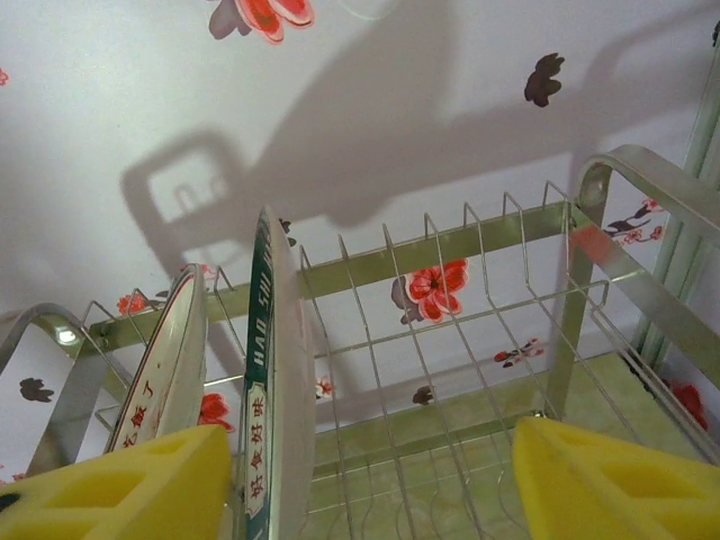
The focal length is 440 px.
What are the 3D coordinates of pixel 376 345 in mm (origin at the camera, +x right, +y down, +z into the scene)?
(16, 91, 530)

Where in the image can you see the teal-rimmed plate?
[264, 384]

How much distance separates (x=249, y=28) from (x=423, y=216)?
0.218 m

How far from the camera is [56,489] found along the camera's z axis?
0.065 meters

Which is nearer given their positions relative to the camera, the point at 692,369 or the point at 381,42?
the point at 381,42

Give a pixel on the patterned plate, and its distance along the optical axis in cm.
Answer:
(163, 360), 27.2 cm

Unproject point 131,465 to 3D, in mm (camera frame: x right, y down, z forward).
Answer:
(-39, 32, 72)

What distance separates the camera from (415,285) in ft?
1.571

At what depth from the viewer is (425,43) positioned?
1.084 feet

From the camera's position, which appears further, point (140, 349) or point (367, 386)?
point (367, 386)

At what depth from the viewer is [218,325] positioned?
0.470 m

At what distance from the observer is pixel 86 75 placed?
30.7cm

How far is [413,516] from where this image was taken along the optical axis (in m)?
0.507

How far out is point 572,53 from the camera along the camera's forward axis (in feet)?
1.155

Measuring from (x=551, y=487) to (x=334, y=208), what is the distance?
0.349 m

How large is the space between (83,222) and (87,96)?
110 millimetres

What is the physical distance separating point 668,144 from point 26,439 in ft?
2.570

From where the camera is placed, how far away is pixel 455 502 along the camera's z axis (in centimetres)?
51.1
